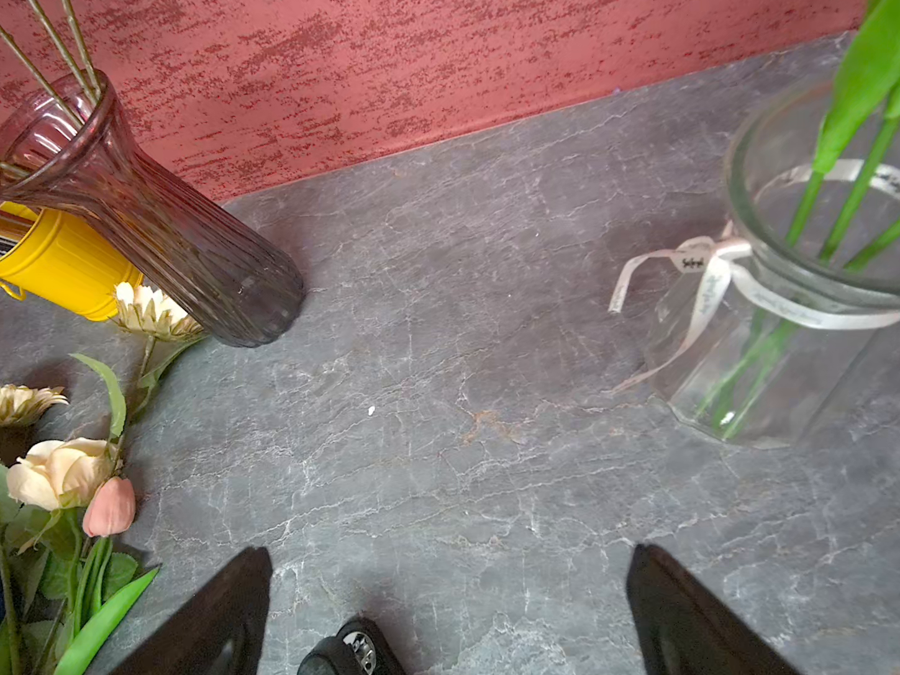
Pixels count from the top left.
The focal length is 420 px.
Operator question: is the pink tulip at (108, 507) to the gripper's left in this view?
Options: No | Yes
Yes
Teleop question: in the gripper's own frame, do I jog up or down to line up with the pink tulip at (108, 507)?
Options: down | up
down
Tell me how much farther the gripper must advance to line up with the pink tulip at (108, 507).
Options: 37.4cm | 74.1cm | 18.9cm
18.9cm
